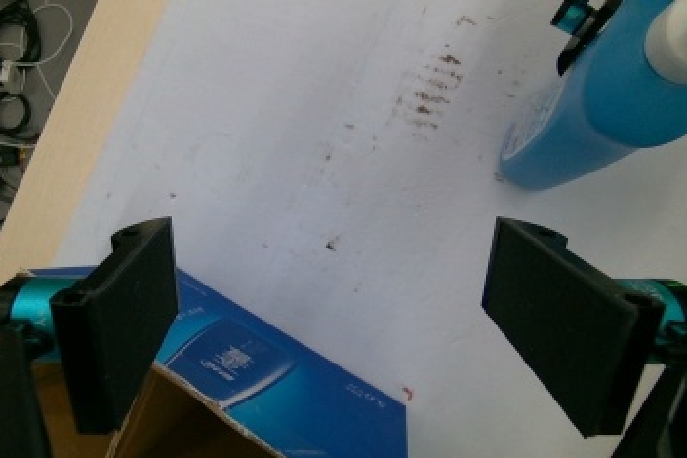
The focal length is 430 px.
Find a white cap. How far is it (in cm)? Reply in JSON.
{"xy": [678, 32], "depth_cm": 14.5}
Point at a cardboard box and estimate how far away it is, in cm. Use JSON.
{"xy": [246, 404], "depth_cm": 22.5}
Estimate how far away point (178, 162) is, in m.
0.40
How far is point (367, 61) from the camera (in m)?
0.36
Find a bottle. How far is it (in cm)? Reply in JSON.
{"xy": [627, 102], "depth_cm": 17.3}
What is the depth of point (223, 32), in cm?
38.9
